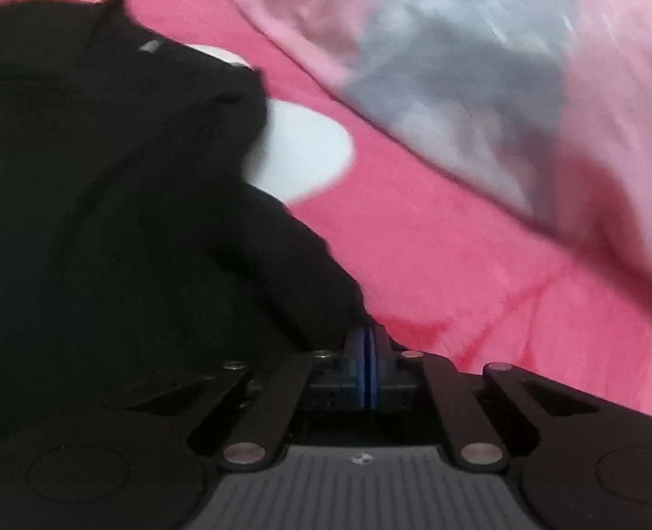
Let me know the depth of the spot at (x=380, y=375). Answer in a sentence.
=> From where the picture was taken, the spot at (x=380, y=375) is about 93 mm away.
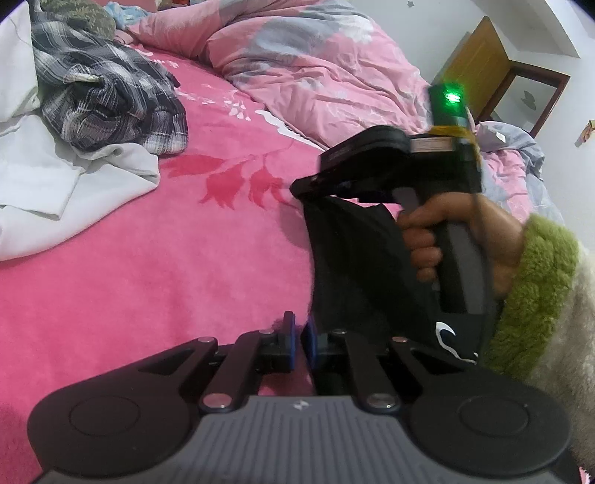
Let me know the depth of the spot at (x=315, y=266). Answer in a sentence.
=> From where the picture was taken, the spot at (x=315, y=266) is about 210 mm away.
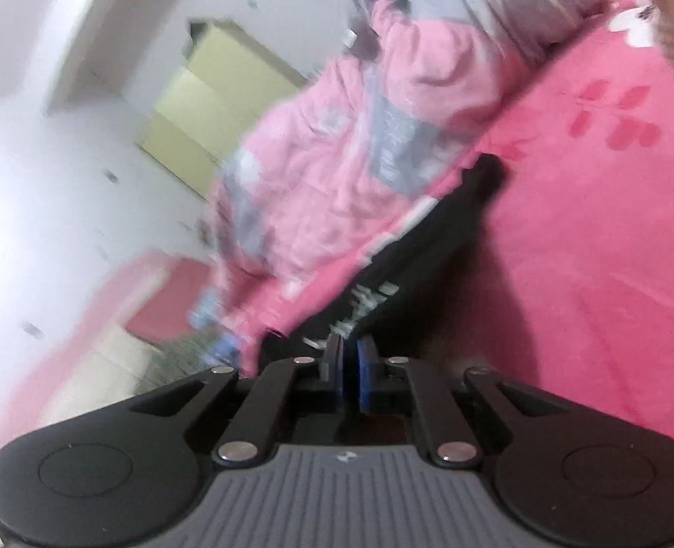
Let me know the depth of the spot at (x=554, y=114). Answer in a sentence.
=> From where the picture was taken, the spot at (x=554, y=114) is about 345 mm away.
